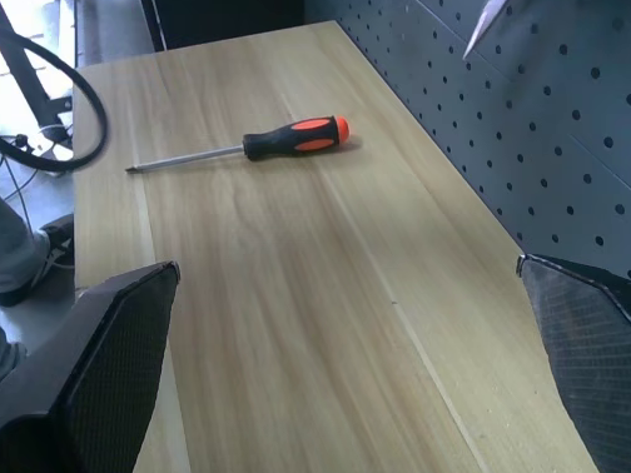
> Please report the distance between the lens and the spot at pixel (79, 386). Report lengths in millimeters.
Around 63 millimeters.
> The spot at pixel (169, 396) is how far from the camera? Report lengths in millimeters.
Roughly 271 millimeters.
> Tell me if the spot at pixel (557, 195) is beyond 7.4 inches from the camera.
Yes.
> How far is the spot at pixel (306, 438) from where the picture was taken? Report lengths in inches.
It's roughly 10.1 inches from the lens.
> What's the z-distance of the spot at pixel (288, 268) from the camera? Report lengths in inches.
Maybe 13.0 inches.
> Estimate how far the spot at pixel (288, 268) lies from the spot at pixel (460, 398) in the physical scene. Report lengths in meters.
Estimated: 0.133 meters.
